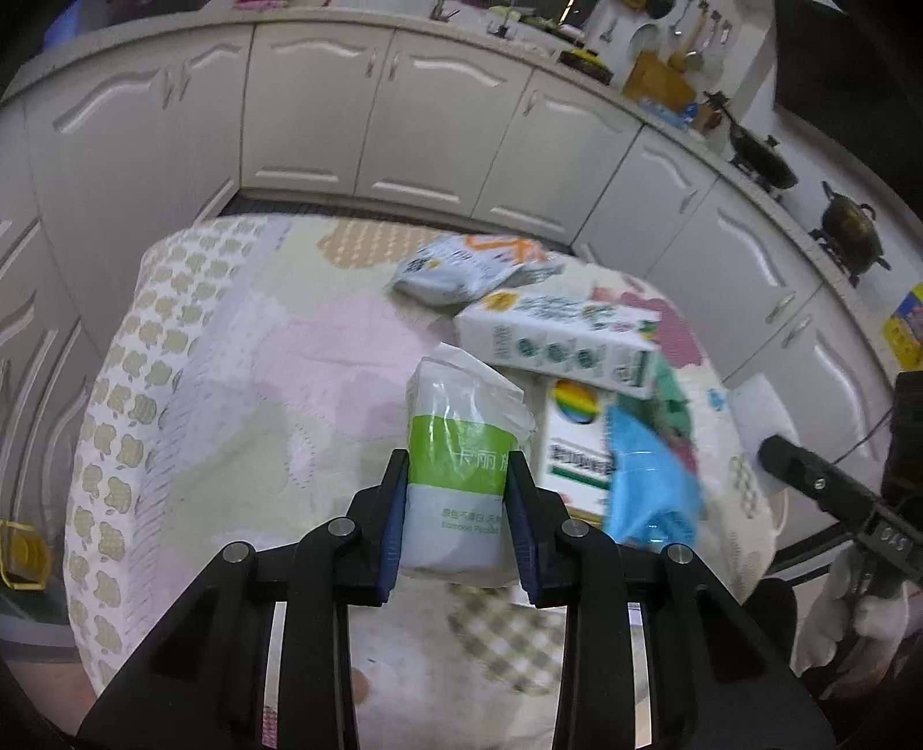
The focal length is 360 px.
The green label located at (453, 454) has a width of 0.022 meters.
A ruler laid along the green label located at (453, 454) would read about 0.031 meters.
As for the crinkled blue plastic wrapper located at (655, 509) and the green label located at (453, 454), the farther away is the crinkled blue plastic wrapper.
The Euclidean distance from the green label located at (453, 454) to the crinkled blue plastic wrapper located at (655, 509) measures 0.128 meters.
